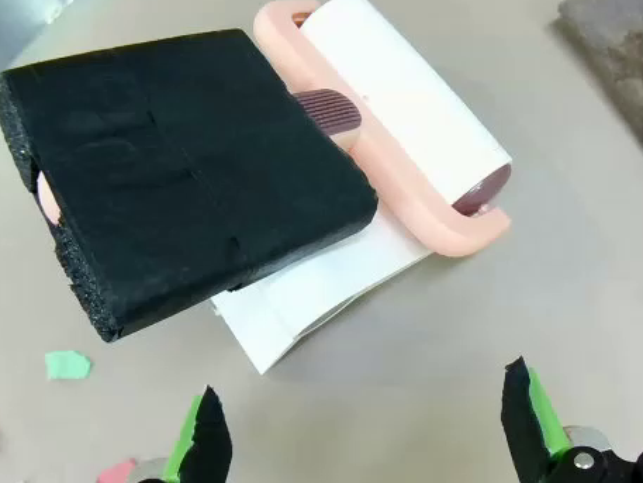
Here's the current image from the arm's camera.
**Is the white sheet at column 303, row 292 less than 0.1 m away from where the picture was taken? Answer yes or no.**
No.

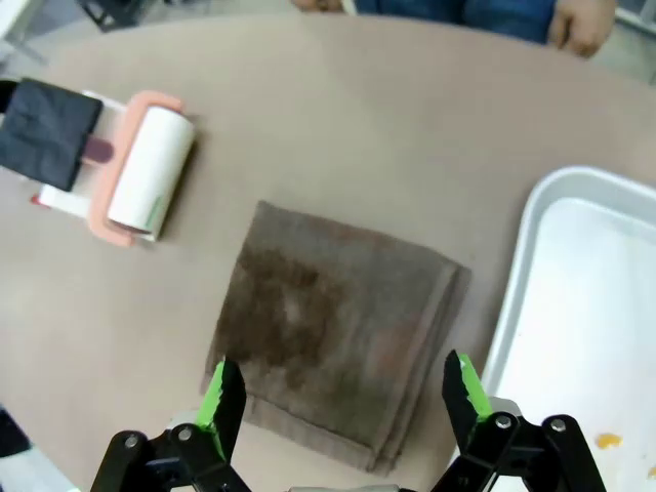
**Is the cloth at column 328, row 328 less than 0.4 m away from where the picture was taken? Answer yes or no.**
Yes.

